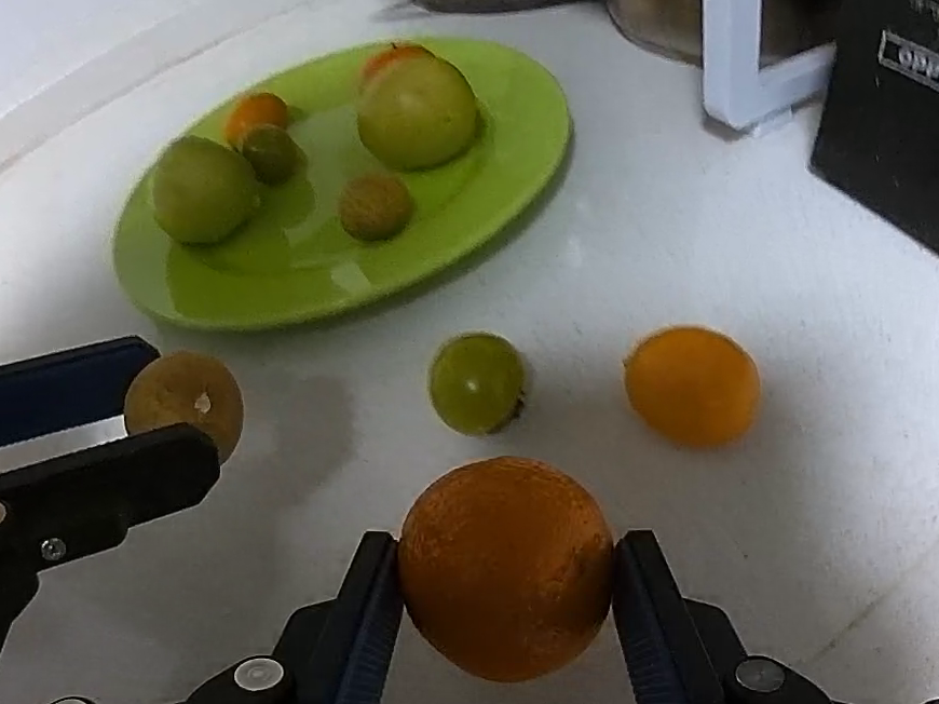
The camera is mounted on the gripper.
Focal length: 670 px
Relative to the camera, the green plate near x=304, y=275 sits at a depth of 24 cm.
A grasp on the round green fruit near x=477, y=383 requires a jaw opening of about 3 cm.
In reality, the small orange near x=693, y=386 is 4 cm wide.
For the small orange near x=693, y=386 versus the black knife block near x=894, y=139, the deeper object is the black knife block.
